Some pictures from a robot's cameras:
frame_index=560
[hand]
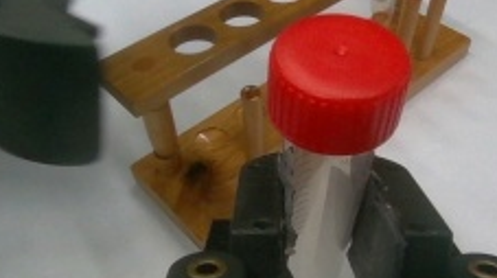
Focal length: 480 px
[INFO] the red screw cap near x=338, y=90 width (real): 1.7 cm
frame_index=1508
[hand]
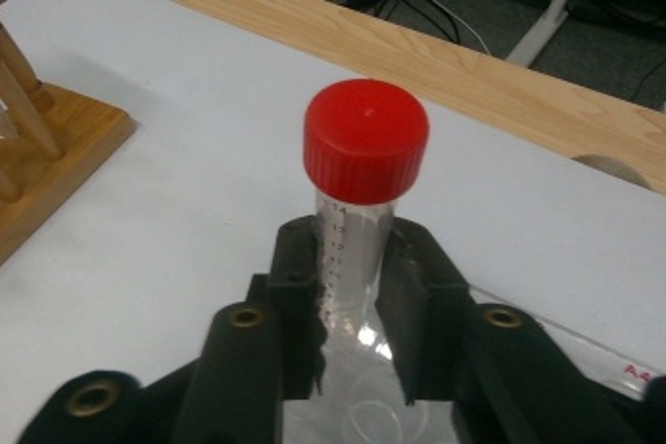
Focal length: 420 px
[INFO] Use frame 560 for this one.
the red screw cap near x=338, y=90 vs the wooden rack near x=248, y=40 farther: The wooden rack
